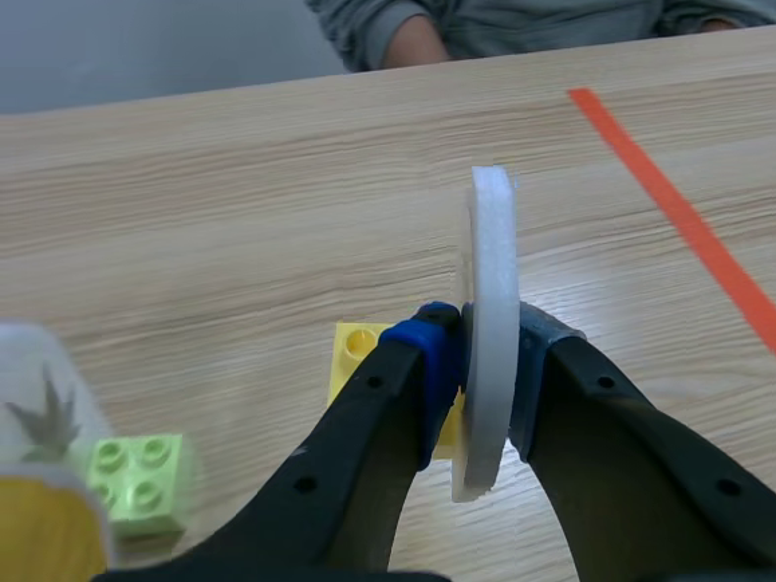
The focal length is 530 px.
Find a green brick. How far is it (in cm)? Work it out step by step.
Location: (138, 474)
Opposite edges: (136, 437), (141, 535)
Size in pixels = √((141 - 136)² + (535 - 437)²) = 98 px
Real size ≈ 3.6 cm
Depth = focal length × real size / size in pixels = 530 × 3.6 / 98 = 19.5 cm
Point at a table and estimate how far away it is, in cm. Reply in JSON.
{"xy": [203, 189], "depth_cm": 32.5}
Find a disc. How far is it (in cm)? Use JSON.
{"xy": [485, 310], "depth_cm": 11.5}
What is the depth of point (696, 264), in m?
0.29
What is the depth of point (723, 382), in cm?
24.5
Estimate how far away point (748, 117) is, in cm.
38.6
